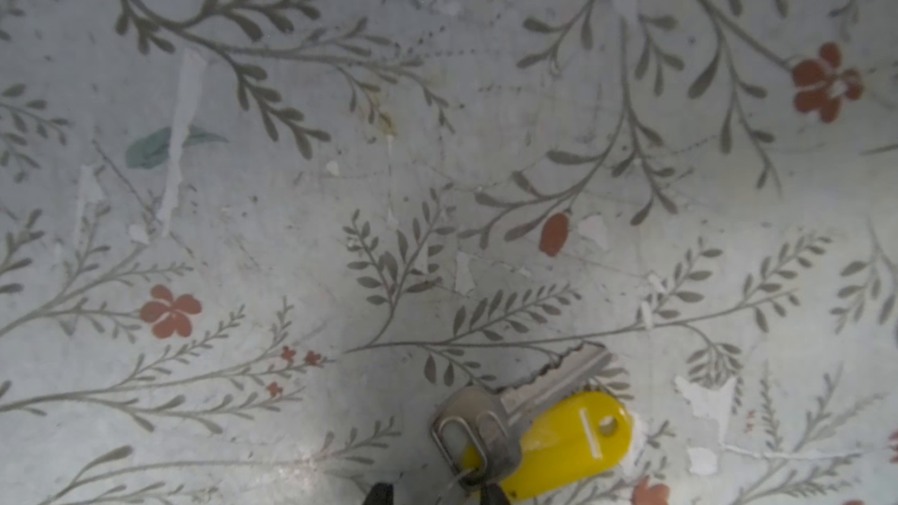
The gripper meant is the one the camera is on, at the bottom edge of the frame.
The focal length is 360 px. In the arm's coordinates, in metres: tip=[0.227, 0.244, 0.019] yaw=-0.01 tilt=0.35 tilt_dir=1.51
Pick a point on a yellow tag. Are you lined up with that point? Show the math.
Yellow tag: pixel (562, 434)
Where the gripper would land: (434, 478)
Error right in the picture ≈ 0.037 m
Error up in the picture ≈ 0.012 m
Picture right, in the arm's axes = (cos(yaw), sin(yaw)) = (cos(-0.01), sin(-0.01)) = (1.000, -0.010)
Picture up, in the arm's axes = (-sin(yaw), cos(yaw)) = (0.010, 1.000)
Move = error right · picture right + error up · picture up = 0.037 · (1.000, -0.010) + 0.012 · (0.010, 1.000) = (0.037, 0.012) m
Target = tip + move = (0.227, 0.244) + (0.037, 0.012) = (0.264, 0.256) m
Distance to move = √(0.037² + 0.012²) = 0.039 m
Lined up (within 0.02 m)? 0.039 ≥ 0.02, so no
